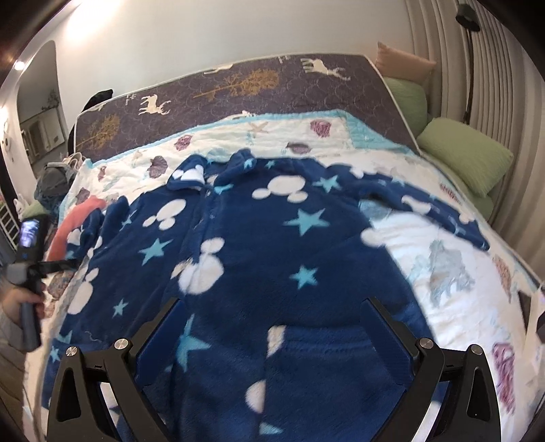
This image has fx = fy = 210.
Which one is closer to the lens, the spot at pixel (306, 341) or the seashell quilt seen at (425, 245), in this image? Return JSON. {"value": "spot at pixel (306, 341)"}
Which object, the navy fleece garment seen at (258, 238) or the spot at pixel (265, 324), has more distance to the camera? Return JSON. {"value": "navy fleece garment seen at (258, 238)"}
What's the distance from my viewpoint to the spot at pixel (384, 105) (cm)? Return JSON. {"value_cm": 77.5}
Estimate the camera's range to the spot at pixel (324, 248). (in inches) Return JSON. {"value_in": 8.7}
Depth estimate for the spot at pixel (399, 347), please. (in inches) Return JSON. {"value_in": 2.6}
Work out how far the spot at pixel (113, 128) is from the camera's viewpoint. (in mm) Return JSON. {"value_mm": 849}
